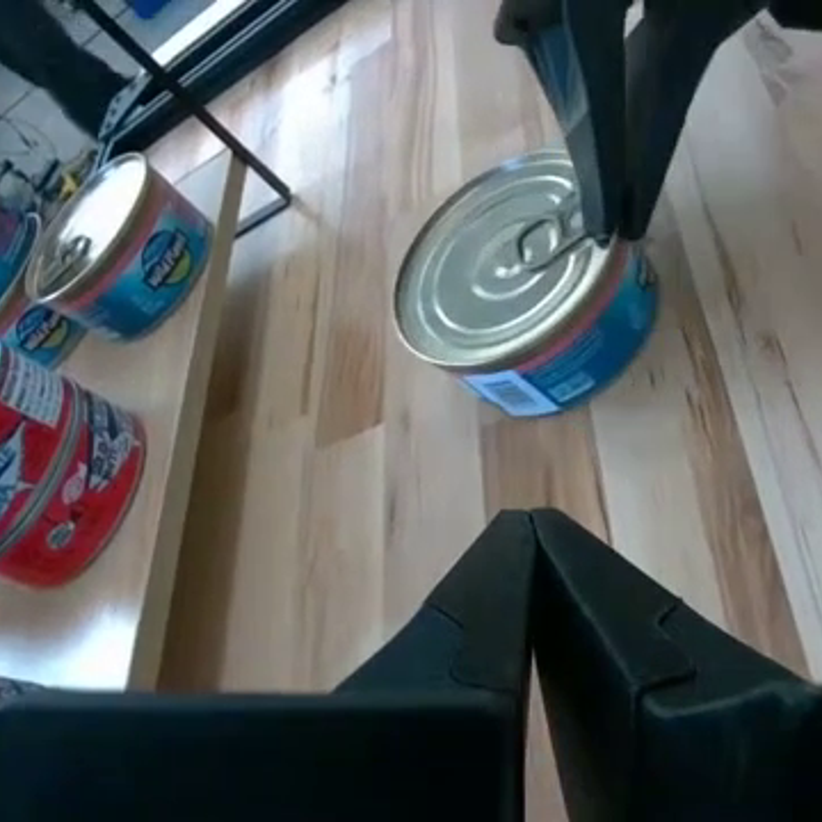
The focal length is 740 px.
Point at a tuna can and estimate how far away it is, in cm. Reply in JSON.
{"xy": [521, 300], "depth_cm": 23.3}
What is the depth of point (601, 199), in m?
0.225
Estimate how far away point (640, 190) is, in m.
0.228
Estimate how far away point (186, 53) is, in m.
0.619
